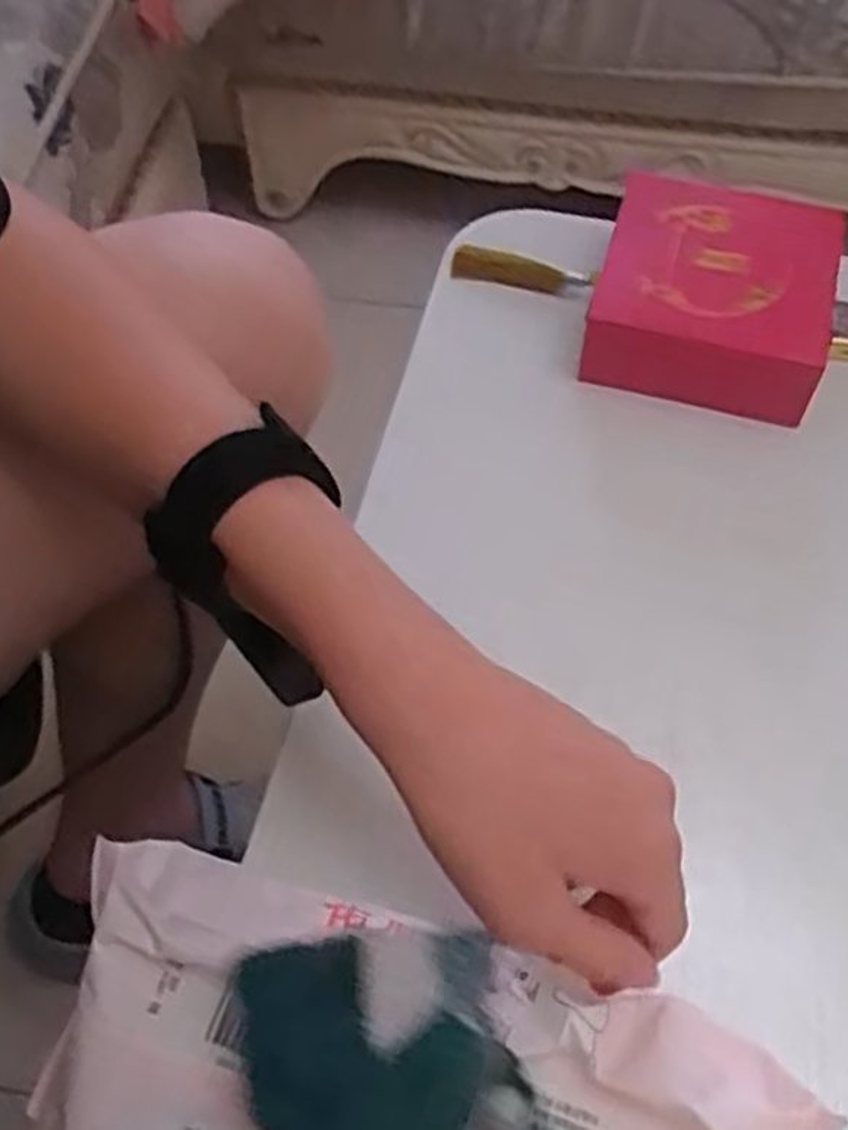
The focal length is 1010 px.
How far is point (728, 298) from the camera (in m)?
0.488
